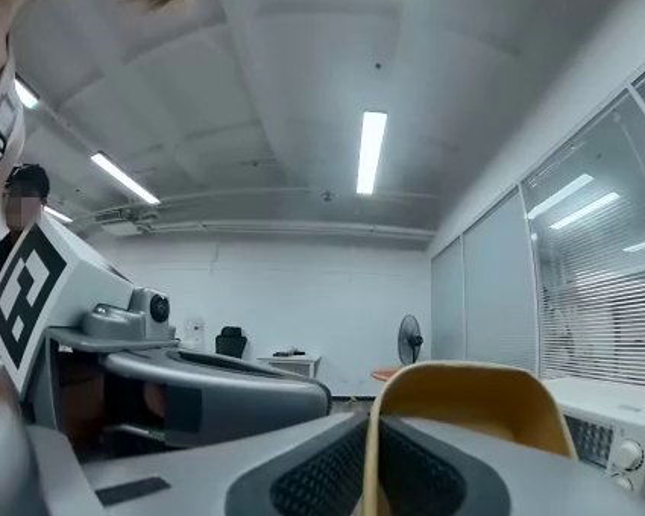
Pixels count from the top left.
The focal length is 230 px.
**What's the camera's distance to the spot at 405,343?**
Approx. 3.004 metres.

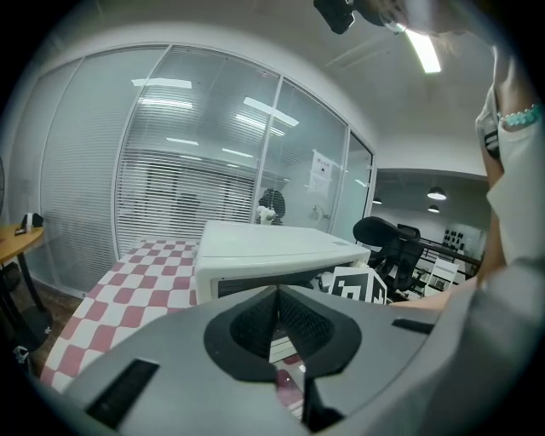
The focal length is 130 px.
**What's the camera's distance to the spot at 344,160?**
Approx. 1.409 metres.

